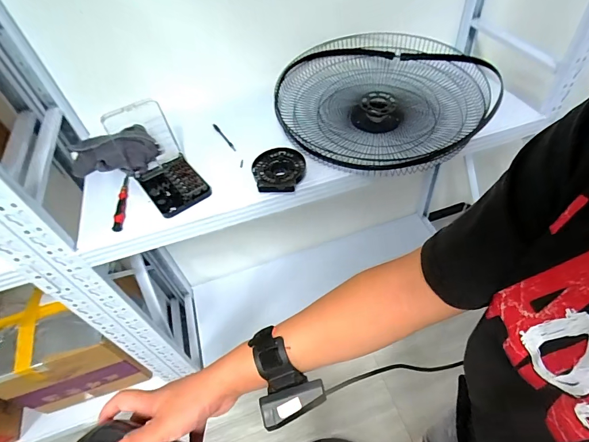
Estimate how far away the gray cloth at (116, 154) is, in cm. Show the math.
Opposite edges: (72, 172), (159, 146)
Physical size: about 20.8 cm
Size in the image = sqrt((159 - 72)^2 + (172 - 146)^2) = 91 px
Focal length: about 350 px
Depth = focal length * physical size / size in the image = 350 * 20.8 / 91 = 80.0 cm
